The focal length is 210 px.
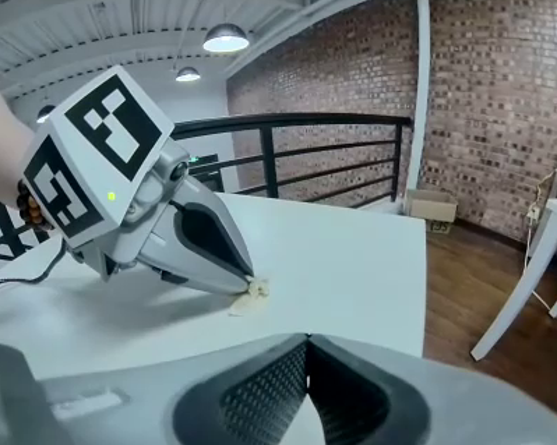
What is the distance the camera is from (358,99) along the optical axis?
86.40 inches

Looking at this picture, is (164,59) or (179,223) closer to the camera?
(179,223)

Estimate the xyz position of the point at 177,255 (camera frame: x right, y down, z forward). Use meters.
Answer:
(-0.077, 0.025, 0.156)

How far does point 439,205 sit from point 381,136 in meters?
1.069

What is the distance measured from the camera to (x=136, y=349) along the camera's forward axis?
0.499 feet

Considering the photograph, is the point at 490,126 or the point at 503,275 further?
the point at 490,126

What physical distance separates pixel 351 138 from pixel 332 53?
3.778ft

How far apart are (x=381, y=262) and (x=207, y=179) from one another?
667.9 cm

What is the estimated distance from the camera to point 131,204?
0.126 m

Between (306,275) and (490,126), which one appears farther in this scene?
(490,126)

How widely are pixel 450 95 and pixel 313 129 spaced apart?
6.473 feet

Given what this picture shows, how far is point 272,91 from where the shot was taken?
3.626 meters

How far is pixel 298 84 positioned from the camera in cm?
300.0

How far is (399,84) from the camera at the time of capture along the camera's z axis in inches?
66.75

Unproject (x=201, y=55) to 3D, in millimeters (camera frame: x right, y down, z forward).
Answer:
(-1892, -3896, 4209)

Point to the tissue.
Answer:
[250,295]

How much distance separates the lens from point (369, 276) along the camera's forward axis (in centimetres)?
20.1

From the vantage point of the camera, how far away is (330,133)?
9.065 ft
